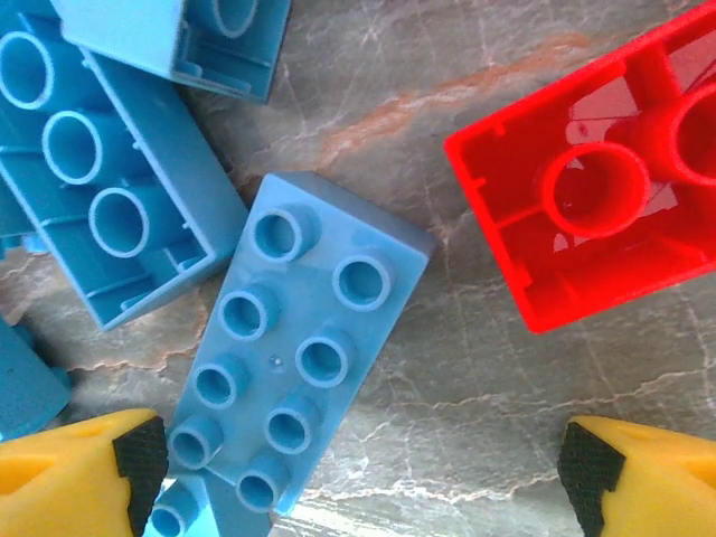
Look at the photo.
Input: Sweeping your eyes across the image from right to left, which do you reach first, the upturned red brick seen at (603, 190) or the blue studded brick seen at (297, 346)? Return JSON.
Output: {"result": "the upturned red brick"}
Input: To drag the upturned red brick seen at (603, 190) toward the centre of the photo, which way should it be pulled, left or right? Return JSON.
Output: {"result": "left"}
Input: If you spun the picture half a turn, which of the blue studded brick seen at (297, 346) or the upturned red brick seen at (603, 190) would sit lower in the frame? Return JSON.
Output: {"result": "the upturned red brick"}
